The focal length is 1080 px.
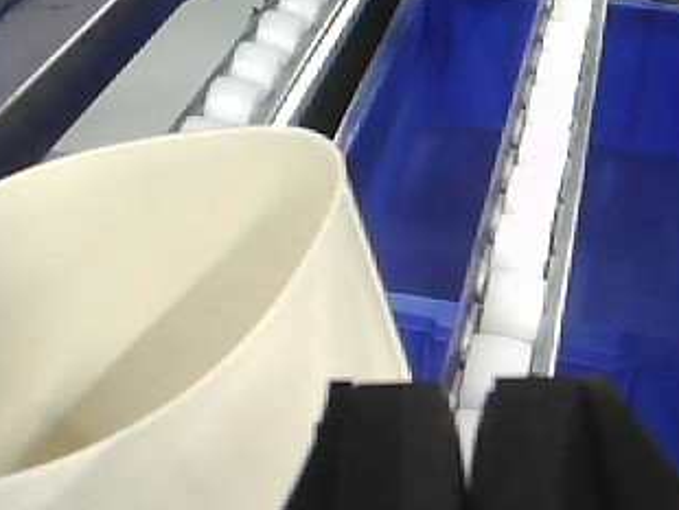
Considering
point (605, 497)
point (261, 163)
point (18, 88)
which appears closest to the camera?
point (605, 497)

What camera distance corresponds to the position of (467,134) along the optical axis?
1129 millimetres

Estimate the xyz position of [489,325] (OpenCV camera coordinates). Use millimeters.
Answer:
(53, 25, 381)

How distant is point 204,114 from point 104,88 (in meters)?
0.086

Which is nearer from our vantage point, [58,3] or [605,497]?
[605,497]

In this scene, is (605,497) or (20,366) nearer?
(605,497)

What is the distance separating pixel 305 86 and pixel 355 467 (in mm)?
456

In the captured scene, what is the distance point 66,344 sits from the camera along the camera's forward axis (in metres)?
0.307

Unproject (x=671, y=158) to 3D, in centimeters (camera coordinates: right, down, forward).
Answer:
(36.6, -10.5, 116.5)

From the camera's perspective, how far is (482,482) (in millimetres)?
97

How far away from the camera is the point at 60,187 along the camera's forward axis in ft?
0.951

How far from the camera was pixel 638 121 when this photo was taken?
3.879ft

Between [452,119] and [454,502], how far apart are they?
3.541ft

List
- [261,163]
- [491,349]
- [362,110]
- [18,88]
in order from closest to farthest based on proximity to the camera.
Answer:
[261,163] → [491,349] → [18,88] → [362,110]

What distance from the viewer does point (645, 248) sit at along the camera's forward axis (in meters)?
1.013

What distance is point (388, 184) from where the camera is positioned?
1.046m

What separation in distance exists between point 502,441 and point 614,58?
1112mm

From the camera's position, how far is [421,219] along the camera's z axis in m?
1.040

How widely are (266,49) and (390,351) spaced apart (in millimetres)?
305

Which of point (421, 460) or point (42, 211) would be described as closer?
point (421, 460)

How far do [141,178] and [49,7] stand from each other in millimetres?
289

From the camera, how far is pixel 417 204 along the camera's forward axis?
104.1cm

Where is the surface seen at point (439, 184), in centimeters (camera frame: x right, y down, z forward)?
(9.8, -6.9, 106.6)
